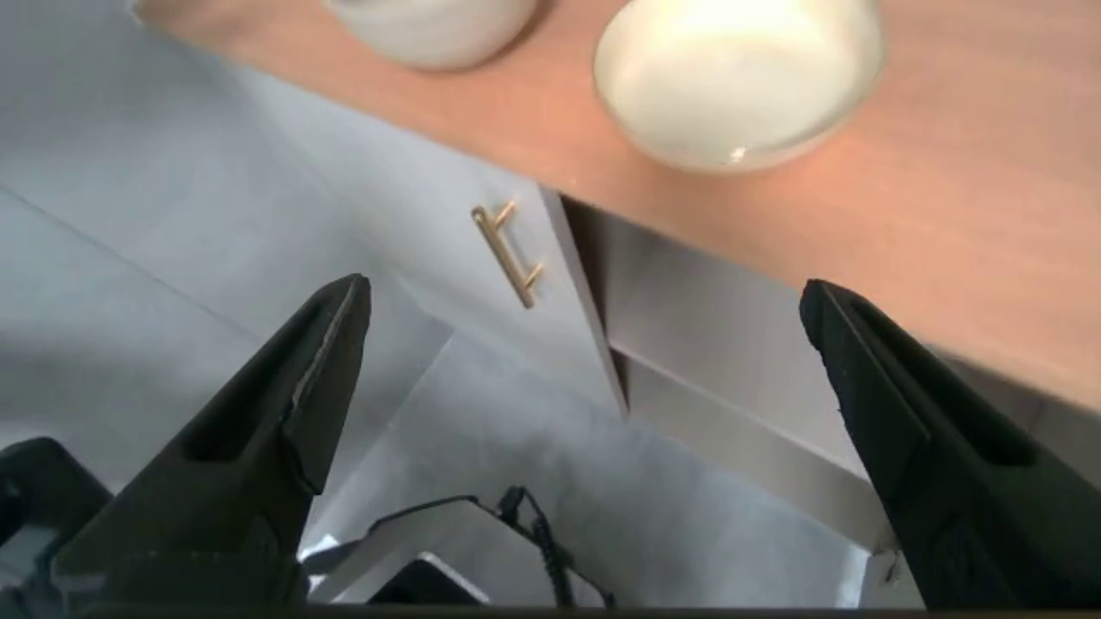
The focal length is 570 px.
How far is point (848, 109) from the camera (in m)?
0.254
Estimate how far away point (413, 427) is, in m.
1.079
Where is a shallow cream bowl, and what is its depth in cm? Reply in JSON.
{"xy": [740, 78], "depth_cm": 29.4}
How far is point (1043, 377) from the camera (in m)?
0.208
